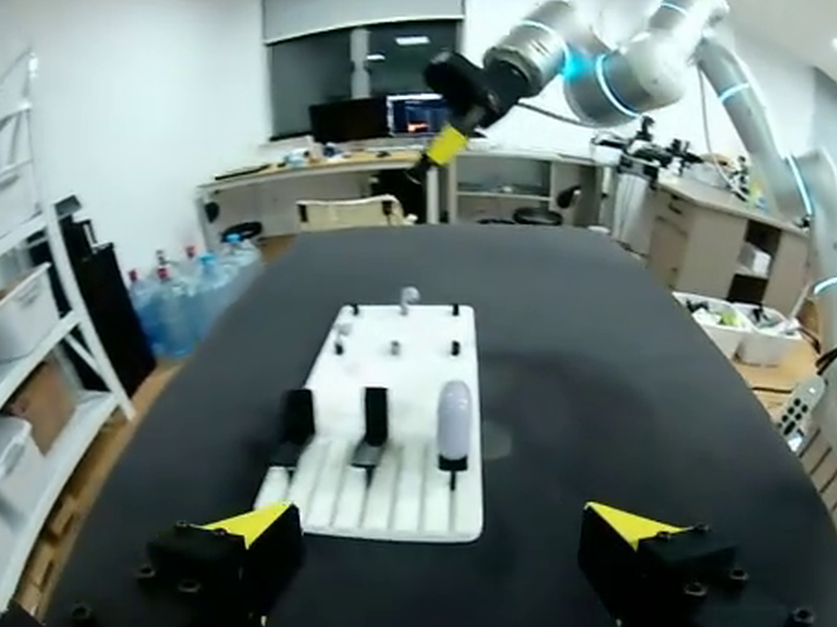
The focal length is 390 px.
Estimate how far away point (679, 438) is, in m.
0.294
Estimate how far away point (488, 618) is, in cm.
18.9
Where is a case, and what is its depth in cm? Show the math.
Pixel: (457, 420)
Edge pixels: (452, 471), (457, 379)
Size in pixels = √((457 − 452)² + (471 − 379)²) = 92 px
Real size ≈ 6.0 cm
Distance = focal length × real size ÷ size in pixels = 390 × 6.0 ÷ 92 = 25.4 cm
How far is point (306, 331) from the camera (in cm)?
44.1
